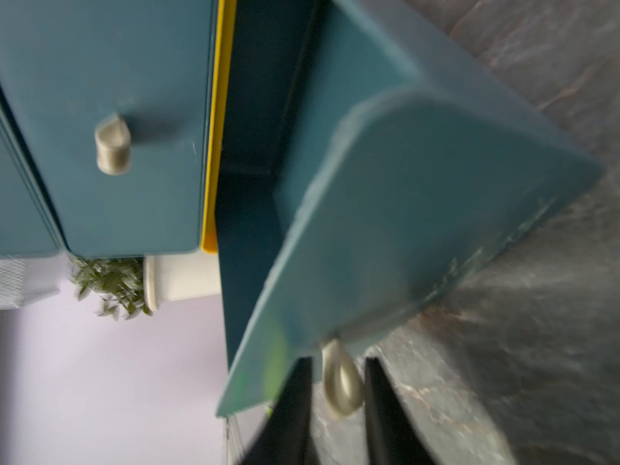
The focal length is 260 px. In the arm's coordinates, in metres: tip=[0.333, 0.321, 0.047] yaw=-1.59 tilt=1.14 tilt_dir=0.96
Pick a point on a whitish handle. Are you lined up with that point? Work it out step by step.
Whitish handle: pixel (112, 131)
Spot straight below the gripper: (336, 375)
Error right in the picture ≈ -0.057 m
Error up in the picture ≈ 0.090 m
Picture right, in the arm's axes = (cos(yaw), sin(yaw)) = (cos(-1.59), sin(-1.59)) = (-0.019, -1.000)
Picture up, in the arm's axes = (-sin(yaw), cos(yaw)) = (1.000, -0.019)
Move = error right × picture right + error up × picture up = -0.057 × (-0.019, -1.000) + 0.090 × (1.000, -0.019) = (0.091, 0.055) m
New position = tip + move = (0.333, 0.321) + (0.091, 0.055) = (0.424, 0.376) m
Length of the move = √(0.091² + 0.055²) = 0.106 m
Lined up (within 0.02 m)? 0.106 ≥ 0.02, so no
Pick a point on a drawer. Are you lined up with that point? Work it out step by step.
Drawer: pixel (86, 62)
Spot straight below the gripper: (336, 375)
Error right in the picture ≈ -0.045 m
Error up in the picture ≈ 0.109 m
Picture right, in the arm's axes = (cos(yaw), sin(yaw)) = (cos(-1.59), sin(-1.59)) = (-0.019, -1.000)
Picture up, in the arm's axes = (-sin(yaw), cos(yaw)) = (1.000, -0.019)
Move = error right × picture right + error up × picture up = -0.045 × (-0.019, -1.000) + 0.109 × (1.000, -0.019) = (0.110, 0.043) m
New position = tip + move = (0.333, 0.321) + (0.110, 0.043) = (0.443, 0.364) m
Length of the move = √(0.110² + 0.043²) = 0.118 m
Lined up (within 0.02 m)? 0.118 ≥ 0.02, so no
